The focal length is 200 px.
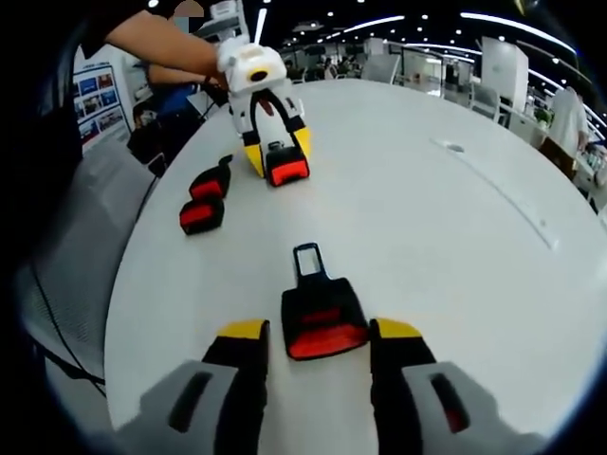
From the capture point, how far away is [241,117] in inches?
9.02

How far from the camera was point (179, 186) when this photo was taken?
0.309 metres

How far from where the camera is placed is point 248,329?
89 millimetres

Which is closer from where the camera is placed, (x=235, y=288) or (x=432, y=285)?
(x=432, y=285)

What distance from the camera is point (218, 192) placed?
0.233 metres

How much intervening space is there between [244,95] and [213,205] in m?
0.158

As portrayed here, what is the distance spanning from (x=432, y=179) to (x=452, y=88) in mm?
6008

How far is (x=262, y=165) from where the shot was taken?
0.252m

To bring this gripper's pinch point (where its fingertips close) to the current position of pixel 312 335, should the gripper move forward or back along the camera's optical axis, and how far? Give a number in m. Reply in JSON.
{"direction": "back", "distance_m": 0.029}

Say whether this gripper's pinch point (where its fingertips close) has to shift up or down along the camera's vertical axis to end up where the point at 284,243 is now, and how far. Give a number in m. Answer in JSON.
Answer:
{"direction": "up", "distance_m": 0.052}

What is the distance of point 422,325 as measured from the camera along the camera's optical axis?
0.114 m

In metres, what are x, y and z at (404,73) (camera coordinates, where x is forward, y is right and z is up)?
(4.013, 2.741, 4.675)

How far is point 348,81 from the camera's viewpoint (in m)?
1.102

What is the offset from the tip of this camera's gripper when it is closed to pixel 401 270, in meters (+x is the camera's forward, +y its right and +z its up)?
(0.022, 0.068, 0.031)

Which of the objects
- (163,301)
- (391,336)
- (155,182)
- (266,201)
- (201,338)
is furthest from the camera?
(155,182)

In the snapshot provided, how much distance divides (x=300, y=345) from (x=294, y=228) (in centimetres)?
11.7

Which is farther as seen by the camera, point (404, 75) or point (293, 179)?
point (404, 75)

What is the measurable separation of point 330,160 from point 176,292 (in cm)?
25.6

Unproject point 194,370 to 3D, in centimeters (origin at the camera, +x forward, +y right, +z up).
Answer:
(5.2, -4.3, -5.1)

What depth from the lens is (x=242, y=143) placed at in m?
0.389

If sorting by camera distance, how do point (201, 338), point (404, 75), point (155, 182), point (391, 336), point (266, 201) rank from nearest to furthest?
point (391, 336)
point (201, 338)
point (266, 201)
point (155, 182)
point (404, 75)

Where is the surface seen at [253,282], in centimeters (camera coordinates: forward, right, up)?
(15.8, -4.8, -4.2)

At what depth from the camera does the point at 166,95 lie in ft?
2.441

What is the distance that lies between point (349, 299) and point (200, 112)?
1.261 metres

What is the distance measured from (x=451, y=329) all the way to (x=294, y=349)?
0.368 ft

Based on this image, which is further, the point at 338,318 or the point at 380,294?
the point at 380,294

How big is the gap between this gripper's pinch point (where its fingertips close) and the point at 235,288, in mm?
75
